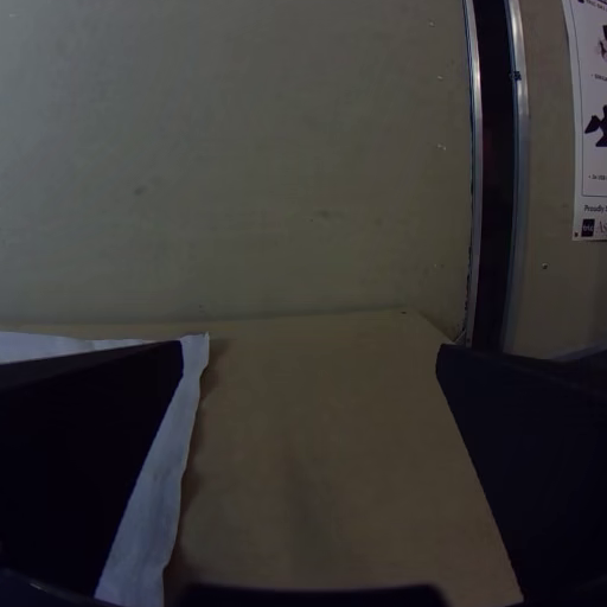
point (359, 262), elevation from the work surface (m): 0.068
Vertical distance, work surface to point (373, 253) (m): 0.080
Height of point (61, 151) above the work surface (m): 0.247
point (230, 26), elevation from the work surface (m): 0.409
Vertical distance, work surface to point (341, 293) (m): 0.023
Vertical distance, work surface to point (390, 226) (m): 0.118
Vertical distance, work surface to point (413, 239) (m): 0.097
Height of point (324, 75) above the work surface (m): 0.334
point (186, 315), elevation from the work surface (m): 0.000
